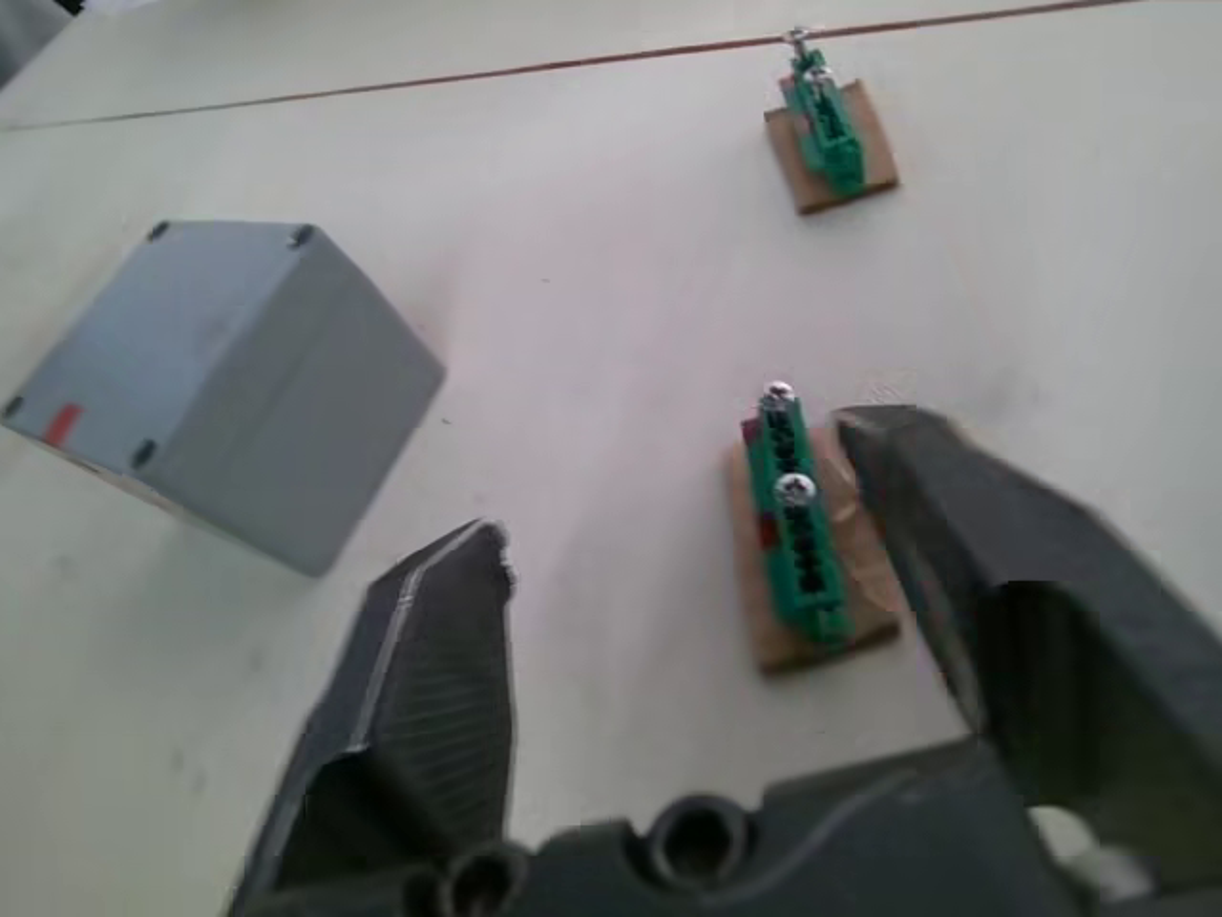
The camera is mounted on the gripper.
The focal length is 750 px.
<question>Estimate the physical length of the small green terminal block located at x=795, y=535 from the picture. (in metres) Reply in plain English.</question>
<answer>Judging from the image, the small green terminal block located at x=795, y=535 is about 0.05 m long.</answer>
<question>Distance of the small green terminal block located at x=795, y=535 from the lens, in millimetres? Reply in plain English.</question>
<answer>The small green terminal block located at x=795, y=535 lies at roughly 130 mm from the camera.</answer>
